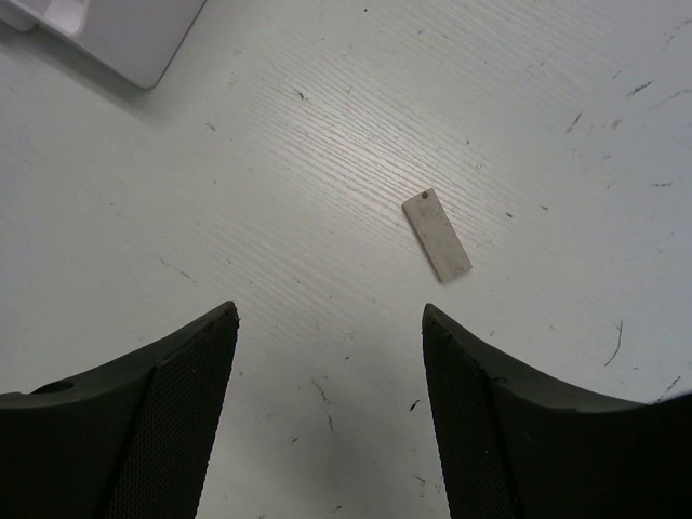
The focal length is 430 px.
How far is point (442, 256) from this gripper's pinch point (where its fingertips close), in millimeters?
124

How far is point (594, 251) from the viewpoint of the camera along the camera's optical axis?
0.257 metres

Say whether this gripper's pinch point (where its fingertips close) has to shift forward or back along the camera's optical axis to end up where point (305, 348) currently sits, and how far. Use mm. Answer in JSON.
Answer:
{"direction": "forward", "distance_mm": 121}

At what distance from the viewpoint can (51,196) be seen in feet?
0.930

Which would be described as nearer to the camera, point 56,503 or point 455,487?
point 56,503

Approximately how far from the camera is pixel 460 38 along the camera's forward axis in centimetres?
26.3

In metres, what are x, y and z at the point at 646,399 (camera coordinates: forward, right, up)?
(0.254, 0.182, -0.081)

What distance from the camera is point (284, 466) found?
0.891 ft

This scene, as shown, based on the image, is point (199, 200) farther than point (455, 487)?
Yes

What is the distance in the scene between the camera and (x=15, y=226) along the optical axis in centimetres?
28.5

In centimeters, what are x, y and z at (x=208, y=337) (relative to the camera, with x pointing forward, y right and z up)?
(11.9, -3.9, -2.0)

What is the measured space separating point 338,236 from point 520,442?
21.0 cm

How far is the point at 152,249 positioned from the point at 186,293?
3.7 centimetres

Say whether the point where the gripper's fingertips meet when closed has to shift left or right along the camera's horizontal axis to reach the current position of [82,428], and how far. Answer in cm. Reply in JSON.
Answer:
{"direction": "left", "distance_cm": 3.3}

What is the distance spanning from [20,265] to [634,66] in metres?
0.417

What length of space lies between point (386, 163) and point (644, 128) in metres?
0.158

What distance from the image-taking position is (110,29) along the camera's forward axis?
0.721ft

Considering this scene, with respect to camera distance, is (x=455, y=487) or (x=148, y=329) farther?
(x=148, y=329)

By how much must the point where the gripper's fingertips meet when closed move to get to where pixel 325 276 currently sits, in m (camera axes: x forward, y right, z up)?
(0.120, -0.007, 0.010)

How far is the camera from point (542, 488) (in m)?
0.063

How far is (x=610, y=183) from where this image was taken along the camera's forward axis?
0.840ft

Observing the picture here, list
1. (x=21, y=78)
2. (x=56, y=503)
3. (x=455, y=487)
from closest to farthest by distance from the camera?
(x=56, y=503), (x=455, y=487), (x=21, y=78)

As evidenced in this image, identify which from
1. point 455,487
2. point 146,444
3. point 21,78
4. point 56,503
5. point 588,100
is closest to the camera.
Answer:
point 56,503

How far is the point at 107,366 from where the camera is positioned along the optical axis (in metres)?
0.092

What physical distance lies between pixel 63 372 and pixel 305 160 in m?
0.217

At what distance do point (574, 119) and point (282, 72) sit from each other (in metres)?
0.185

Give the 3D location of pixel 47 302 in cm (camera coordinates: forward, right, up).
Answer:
(28.4, -20.3, -2.5)
